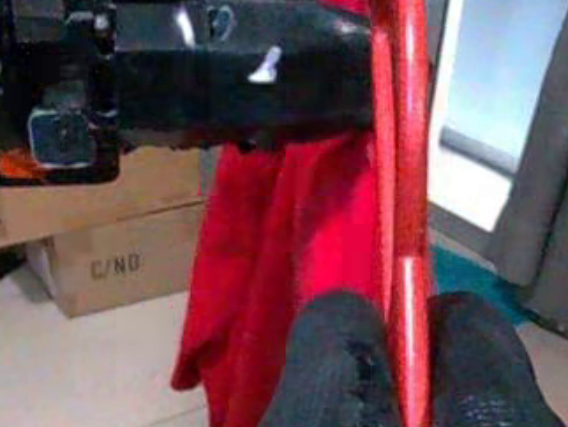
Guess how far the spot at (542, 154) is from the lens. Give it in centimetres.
Approx. 133.6 cm
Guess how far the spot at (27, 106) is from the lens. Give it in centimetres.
Approx. 16.2 cm
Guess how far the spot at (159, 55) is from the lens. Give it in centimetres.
Approx. 15.4 cm
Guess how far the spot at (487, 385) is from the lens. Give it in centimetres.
Approx. 6.6 cm
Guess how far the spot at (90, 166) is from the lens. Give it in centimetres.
Approx. 16.4 cm
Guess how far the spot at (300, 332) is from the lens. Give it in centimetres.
Approx. 7.7 cm
